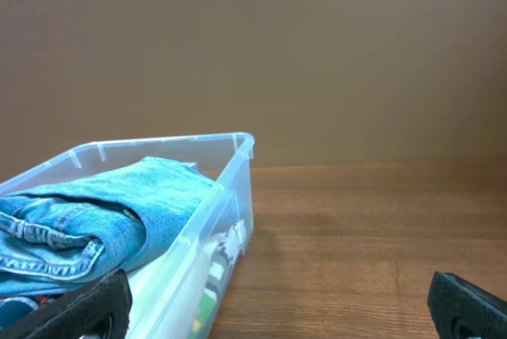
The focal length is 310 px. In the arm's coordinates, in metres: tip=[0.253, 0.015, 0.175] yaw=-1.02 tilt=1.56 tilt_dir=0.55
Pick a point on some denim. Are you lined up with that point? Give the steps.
Denim: pixel (70, 230)
Going straight down, the gripper lands: below the image
Gap right in the image ≈ -0.158 m
Gap up in the image ≈ 0.108 m
Image right, in the arm's axes = (cos(yaw), sin(yaw)) = (cos(-1.02), sin(-1.02)) = (0.523, -0.852)
Image up, in the arm's axes = (-sin(yaw), cos(yaw)) = (0.852, 0.523)
Move = gap right · image right + gap up · image up = -0.158 · (0.523, -0.852) + 0.108 · (0.852, 0.523) = (0.009, 0.191) m
Target = tip + move = (0.253, 0.015) + (0.009, 0.191) = (0.262, 0.206) m
Length of the move = √(0.009² + 0.191²) = 0.191 m
Lined up (within 0.02 m)? 0.191 ≥ 0.02, so no
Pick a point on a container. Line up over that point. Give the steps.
Container: pixel (173, 322)
Going straight down, the gripper lands: below the image
Gap right in the image ≈ -0.089 m
Gap up in the image ≈ 0.078 m
Image right, in the arm's axes = (cos(yaw), sin(yaw)) = (cos(-1.02), sin(-1.02)) = (0.523, -0.852)
Image up, in the arm's axes = (-sin(yaw), cos(yaw)) = (0.852, 0.523)
Move = gap right · image right + gap up · image up = -0.089 · (0.523, -0.852) + 0.078 · (0.852, 0.523) = (0.020, 0.117) m
Target = tip + move = (0.253, 0.015) + (0.020, 0.117) = (0.273, 0.132) m
Length of the move = √(0.020² + 0.117²) = 0.119 m
Lined up already (within 0.02 m)? 0.119 ≥ 0.02, so no
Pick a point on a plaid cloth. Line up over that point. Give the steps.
Plaid cloth: pixel (6, 310)
Going straight down, the gripper lands: below the image
Gap right in the image ≈ -0.209 m
Gap up in the image ≈ 0.085 m
Image right, in the arm's axes = (cos(yaw), sin(yaw)) = (cos(-1.02), sin(-1.02)) = (0.523, -0.852)
Image up, in the arm's axes = (-sin(yaw), cos(yaw)) = (0.852, 0.523)
Move = gap right · image right + gap up · image up = -0.209 · (0.523, -0.852) + 0.085 · (0.852, 0.523) = (-0.037, 0.223) m
Target = tip + move = (0.253, 0.015) + (-0.037, 0.223) = (0.216, 0.238) m
Length of the move = √((-0.037)² + 0.223²) = 0.226 m
Lined up already (within 0.02 m)? 0.226 ≥ 0.02, so no
